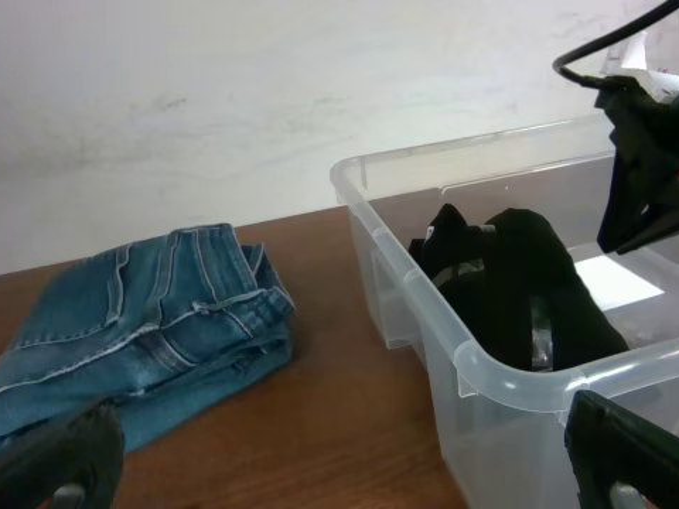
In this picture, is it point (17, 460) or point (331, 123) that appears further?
point (331, 123)

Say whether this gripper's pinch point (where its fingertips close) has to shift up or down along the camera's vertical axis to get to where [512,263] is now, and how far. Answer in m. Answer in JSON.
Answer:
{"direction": "up", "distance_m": 0.027}

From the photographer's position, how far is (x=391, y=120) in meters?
0.607

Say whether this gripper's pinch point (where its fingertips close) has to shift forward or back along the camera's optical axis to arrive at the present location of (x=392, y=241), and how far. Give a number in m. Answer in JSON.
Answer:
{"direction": "forward", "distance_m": 0.147}

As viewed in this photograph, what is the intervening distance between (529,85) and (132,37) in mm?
507

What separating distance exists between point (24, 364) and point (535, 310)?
34.3 centimetres

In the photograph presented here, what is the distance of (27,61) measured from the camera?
1.589ft

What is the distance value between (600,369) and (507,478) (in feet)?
0.294

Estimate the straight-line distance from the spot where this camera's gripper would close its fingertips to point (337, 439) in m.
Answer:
0.225

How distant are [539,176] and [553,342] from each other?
0.186 metres

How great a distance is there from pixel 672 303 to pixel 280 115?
0.454 m

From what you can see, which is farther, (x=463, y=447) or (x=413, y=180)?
(x=413, y=180)

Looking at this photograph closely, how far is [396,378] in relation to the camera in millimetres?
346

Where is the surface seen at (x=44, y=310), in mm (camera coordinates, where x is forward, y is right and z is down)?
(367, -234, 44)

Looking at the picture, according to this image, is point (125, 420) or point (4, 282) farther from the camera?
point (4, 282)

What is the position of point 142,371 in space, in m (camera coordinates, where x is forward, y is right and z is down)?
(0.302, -0.129, 0.076)

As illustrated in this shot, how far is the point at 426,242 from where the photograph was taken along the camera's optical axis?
37.8cm

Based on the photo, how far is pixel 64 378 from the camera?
0.296 meters

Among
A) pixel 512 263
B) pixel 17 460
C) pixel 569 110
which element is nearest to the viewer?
pixel 17 460

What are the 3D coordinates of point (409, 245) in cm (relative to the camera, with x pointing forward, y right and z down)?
(41.3, 6.3, -0.8)

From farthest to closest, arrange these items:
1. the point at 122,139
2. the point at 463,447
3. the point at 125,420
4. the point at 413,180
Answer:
the point at 122,139 > the point at 413,180 > the point at 125,420 > the point at 463,447

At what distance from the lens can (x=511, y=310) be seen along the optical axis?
29.8cm

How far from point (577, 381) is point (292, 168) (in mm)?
502

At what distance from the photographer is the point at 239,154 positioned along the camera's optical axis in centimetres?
58.0

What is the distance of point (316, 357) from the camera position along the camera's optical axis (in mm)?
377

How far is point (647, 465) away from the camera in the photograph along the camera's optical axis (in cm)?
6.9

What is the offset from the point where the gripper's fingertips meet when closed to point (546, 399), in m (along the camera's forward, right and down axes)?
(0.050, 0.066, 0.013)
